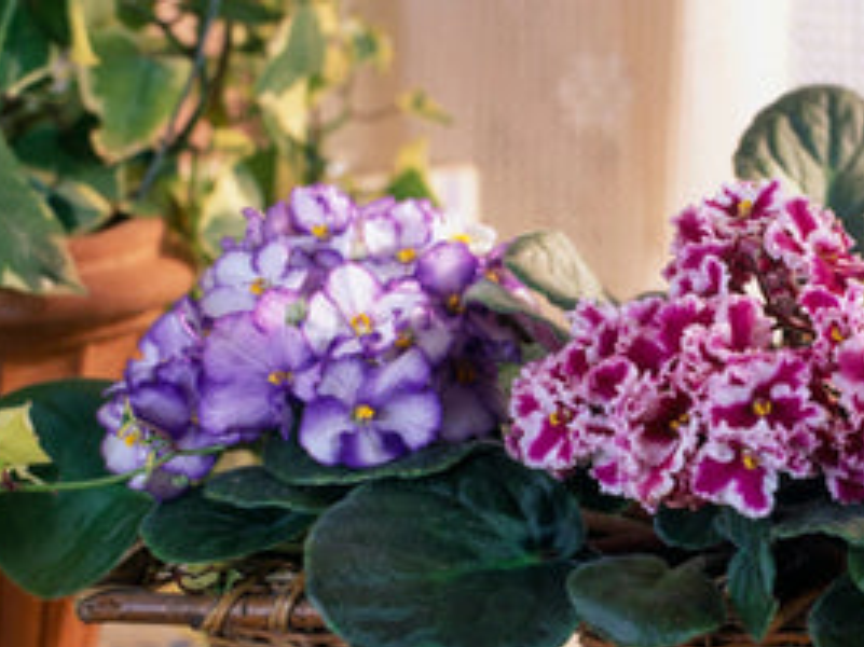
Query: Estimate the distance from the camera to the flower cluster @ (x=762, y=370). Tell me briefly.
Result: 34.0 inches or so.
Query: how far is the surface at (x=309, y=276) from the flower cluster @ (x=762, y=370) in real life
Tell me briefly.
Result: Just about 8.4 inches.
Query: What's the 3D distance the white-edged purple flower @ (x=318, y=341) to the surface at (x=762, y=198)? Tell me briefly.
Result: Close to 6.6 inches.
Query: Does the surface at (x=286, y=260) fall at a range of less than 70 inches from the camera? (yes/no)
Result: Yes
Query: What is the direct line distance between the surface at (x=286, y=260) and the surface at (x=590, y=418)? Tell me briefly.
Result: Straight line: 6.2 inches.
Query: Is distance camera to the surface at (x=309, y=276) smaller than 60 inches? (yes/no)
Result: Yes
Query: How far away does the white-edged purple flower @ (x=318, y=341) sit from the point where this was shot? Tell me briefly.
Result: Its depth is about 37.9 inches.
